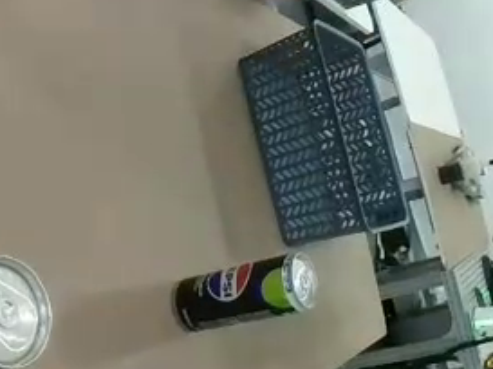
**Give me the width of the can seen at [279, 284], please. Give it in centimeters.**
5.3 cm

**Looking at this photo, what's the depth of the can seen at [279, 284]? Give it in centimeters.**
59.4 cm

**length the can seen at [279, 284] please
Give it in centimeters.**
14.6 cm

